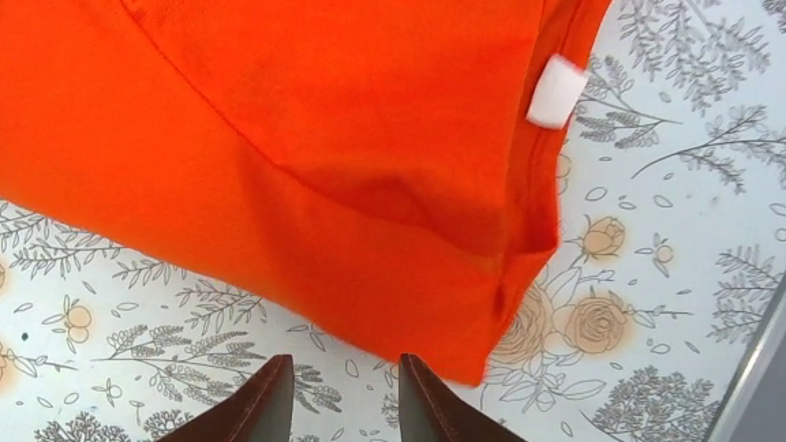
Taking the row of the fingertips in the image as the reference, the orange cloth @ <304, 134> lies above it.
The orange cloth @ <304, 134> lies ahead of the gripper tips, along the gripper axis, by 11.1 cm.
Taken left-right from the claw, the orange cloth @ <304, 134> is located 1.7 cm left.
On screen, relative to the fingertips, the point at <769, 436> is lower.
